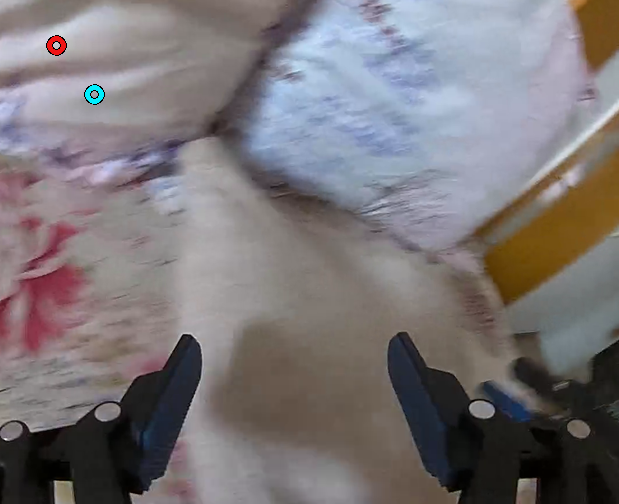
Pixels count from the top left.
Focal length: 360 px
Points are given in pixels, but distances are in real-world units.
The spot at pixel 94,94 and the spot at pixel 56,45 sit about 3.7 centimeters from each other.
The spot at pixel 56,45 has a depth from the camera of 12.4 centimeters.
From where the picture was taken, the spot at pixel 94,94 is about 15.3 centimeters away.
